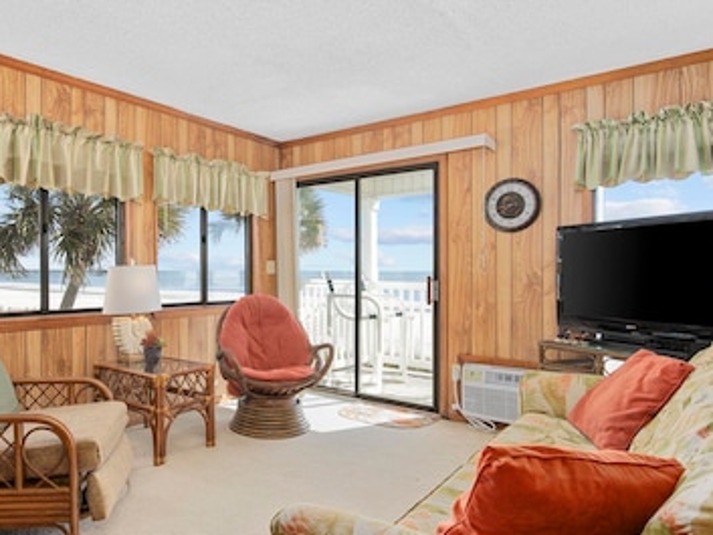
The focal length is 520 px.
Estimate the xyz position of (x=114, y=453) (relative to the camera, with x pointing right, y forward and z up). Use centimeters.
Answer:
(-116, 231, -89)

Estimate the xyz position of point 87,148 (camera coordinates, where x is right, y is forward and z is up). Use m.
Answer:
(-1.84, 3.30, 0.82)

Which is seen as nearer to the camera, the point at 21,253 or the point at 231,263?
the point at 21,253

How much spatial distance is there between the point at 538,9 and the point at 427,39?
558mm

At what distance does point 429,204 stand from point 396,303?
1097 millimetres

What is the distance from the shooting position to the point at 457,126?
14.2ft

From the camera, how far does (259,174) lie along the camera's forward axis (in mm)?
4839

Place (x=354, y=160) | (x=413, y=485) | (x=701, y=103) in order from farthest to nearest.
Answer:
(x=354, y=160) → (x=701, y=103) → (x=413, y=485)

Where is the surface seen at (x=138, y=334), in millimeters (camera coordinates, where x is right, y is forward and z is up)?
(-1515, 3386, -464)

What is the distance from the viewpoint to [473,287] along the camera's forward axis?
429 cm

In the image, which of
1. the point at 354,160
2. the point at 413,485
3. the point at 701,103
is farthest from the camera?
the point at 354,160

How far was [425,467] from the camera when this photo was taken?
3.20m

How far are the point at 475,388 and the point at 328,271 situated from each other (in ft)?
5.66

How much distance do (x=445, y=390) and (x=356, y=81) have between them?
8.06 feet

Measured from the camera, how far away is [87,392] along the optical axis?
3266 mm

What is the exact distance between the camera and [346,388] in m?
4.97

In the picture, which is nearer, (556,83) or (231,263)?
(556,83)

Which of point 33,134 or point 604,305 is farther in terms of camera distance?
point 604,305

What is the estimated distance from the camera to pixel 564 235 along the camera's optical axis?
3840 millimetres

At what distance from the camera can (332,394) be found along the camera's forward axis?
16.0 ft

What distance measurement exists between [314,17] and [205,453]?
8.63ft

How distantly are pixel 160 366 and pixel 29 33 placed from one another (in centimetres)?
213

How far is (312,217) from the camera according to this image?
16.7 ft
